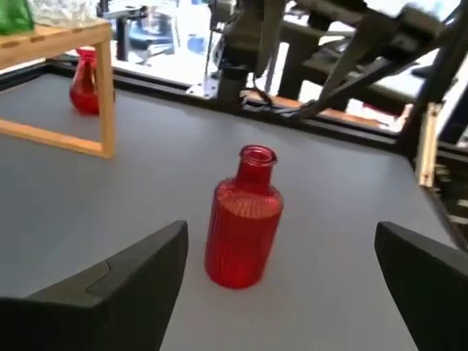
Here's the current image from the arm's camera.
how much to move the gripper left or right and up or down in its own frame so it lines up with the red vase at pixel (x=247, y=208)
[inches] 0.6 in left, 2.0 in down
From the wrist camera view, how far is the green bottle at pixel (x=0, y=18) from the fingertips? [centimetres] 26.4 cm
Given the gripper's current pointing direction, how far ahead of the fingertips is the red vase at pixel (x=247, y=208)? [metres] 0.128 m
